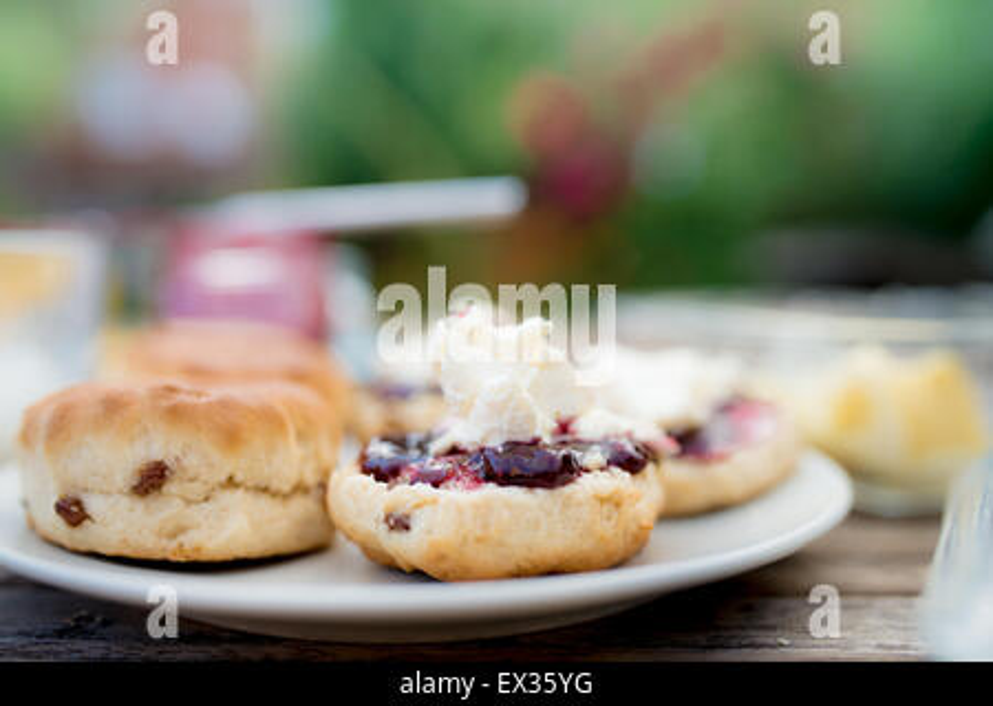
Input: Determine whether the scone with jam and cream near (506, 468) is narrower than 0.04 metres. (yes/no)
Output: no
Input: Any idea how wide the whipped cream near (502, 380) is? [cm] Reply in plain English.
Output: Side to side, the width of the whipped cream near (502, 380) is about 3.4 centimetres.
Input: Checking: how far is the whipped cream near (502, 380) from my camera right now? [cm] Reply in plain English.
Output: The whipped cream near (502, 380) appears at a camera distance of 31.2 centimetres.
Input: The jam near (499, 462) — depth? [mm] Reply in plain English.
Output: The jam near (499, 462) lies at roughly 302 millimetres from the camera.
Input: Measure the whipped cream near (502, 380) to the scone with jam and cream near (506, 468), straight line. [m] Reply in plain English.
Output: The distance of the whipped cream near (502, 380) from the scone with jam and cream near (506, 468) is about 0.020 metres.
